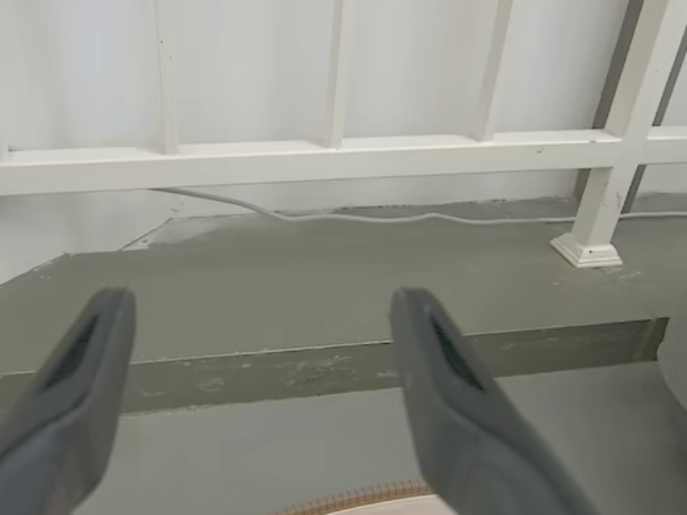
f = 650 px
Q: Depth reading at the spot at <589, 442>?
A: 761 millimeters.
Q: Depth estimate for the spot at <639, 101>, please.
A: 862 millimeters.
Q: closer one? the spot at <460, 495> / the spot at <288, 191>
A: The spot at <460, 495>.
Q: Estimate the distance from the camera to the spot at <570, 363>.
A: 868 millimeters.
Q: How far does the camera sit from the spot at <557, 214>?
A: 1103 millimeters.
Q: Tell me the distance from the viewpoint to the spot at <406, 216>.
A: 1058 millimeters.
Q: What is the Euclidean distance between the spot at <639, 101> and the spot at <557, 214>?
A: 272 millimeters.
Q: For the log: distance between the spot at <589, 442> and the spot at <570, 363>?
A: 130 millimeters.
